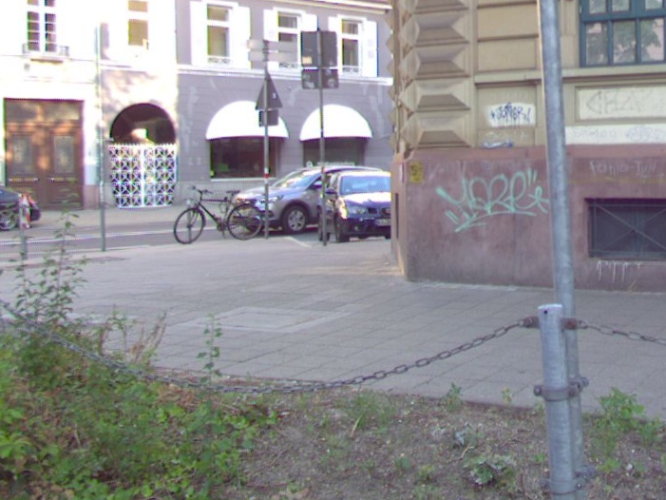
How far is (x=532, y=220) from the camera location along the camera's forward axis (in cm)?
869

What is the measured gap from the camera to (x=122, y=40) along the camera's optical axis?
35.0 m

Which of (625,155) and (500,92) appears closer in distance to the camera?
(625,155)

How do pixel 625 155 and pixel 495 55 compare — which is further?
pixel 495 55

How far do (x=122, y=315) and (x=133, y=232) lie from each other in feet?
64.9

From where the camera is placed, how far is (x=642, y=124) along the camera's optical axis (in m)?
8.10

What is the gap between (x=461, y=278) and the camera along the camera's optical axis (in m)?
9.13

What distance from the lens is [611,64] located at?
837 centimetres

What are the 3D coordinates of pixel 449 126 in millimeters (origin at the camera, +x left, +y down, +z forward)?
(-1118, -1146, 9090)

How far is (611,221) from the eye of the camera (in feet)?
27.8

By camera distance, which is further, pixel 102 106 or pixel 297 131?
pixel 297 131

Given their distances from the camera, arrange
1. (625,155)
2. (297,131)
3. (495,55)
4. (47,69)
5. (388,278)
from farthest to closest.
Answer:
(297,131) > (47,69) > (388,278) > (495,55) > (625,155)

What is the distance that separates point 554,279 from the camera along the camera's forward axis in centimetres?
859

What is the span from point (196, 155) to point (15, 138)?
606 centimetres

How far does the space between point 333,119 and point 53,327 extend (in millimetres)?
30643

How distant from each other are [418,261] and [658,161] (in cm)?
262

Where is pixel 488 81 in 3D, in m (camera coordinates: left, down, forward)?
(-1.49, -1.57, 8.98)

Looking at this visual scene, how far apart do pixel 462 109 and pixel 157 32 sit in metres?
28.3

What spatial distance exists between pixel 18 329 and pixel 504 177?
14.1ft

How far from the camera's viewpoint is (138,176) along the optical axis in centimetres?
3984

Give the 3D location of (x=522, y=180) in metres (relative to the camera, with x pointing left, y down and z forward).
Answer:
(-1.75, -0.62, 8.70)

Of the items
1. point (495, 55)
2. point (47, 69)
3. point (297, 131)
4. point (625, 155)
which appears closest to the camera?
point (625, 155)

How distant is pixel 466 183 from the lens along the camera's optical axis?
29.7ft
